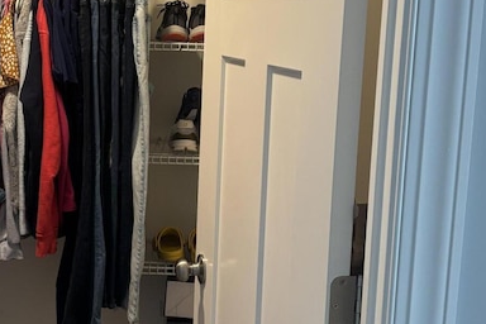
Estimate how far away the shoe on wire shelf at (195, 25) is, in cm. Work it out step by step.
Edge pixels: (198, 4), (197, 43)
True span across the line of sight ≈ 13.5 cm
Apparent span = √((198 - 197)² + (43 - 4)²) = 39 px
Focal length ≈ 730 px
Depth = focal length · true span / apparent span = 730 · 13.5 / 39 = 252.7 cm
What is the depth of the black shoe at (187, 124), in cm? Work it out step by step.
Edge pixels: (189, 88), (186, 153)
True span across the line of sight ≈ 22.8 cm
Apparent span = √((189 - 186)² + (153 - 88)²) = 65 px
Depth = focal length · true span / apparent span = 730 · 22.8 / 65 = 256.1 cm
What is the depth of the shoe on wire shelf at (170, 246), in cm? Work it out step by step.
Edge pixels: (168, 226), (169, 264)
True span across the line of sight ≈ 13.7 cm
Apparent span = √((169 - 168)² + (264 - 226)²) = 38 px
Depth = focal length · true span / apparent span = 730 · 13.7 / 38 = 263.2 cm
